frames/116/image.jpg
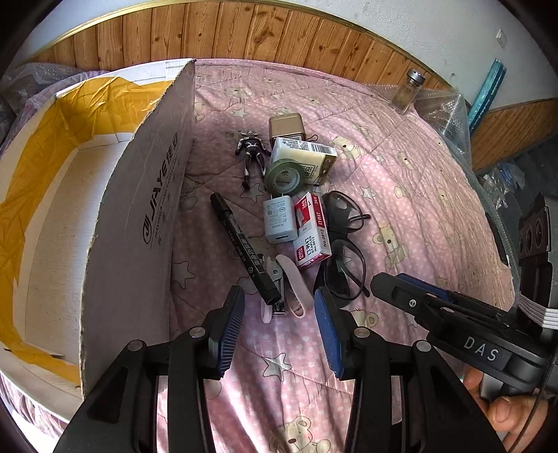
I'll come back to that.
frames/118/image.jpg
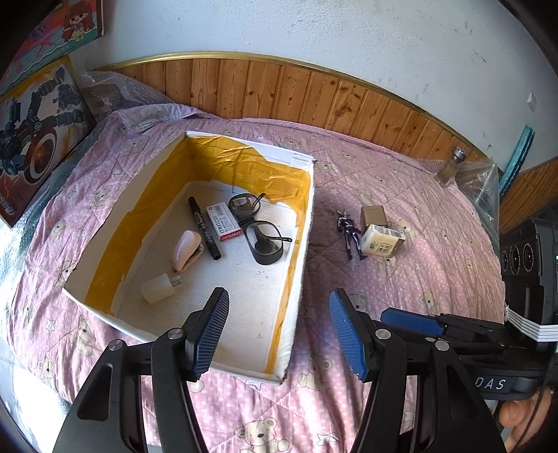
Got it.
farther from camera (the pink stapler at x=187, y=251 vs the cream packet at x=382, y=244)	The cream packet
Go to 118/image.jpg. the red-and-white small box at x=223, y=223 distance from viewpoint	33.8cm
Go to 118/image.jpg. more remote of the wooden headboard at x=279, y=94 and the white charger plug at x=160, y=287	The wooden headboard
